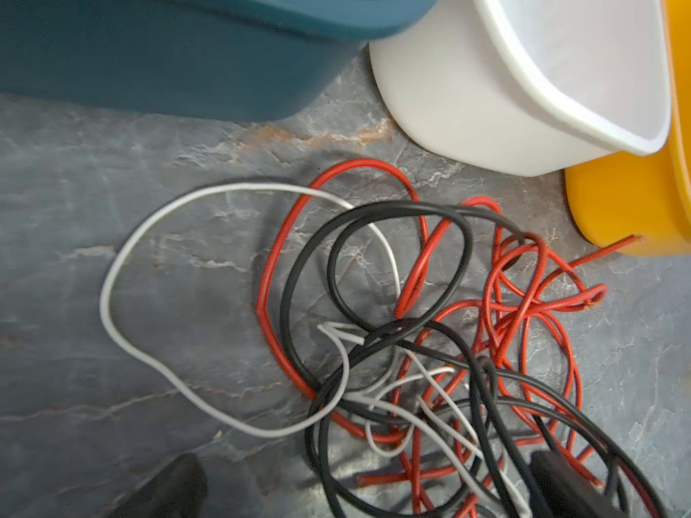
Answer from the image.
To be level with the white bin at [523, 86], the gripper must still advance six centimetres.
Lining up the fingers on the teal bin at [239, 59] means moving them three centimetres left and ten centimetres up.
For the arm to point straight at the white bin at [523, 86], its up/down shift in the gripper's own frame is nine centimetres up.
In this image, the white bin at [523, 86] sits on the gripper's right.
Relative to the camera, the teal bin at [239, 59] sits at a depth of seven centimetres.
